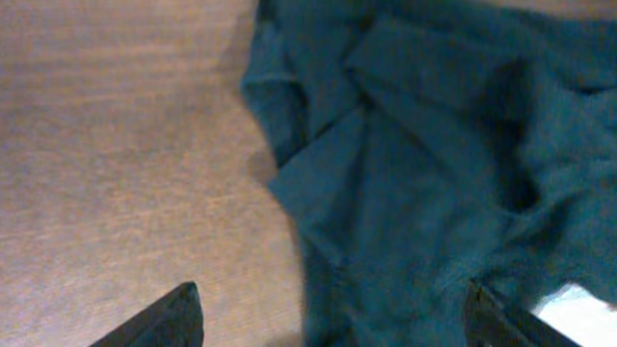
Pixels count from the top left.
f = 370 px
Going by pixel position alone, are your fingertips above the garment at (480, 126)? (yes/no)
no

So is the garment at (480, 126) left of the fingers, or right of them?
right

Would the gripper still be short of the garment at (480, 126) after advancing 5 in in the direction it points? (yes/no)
no

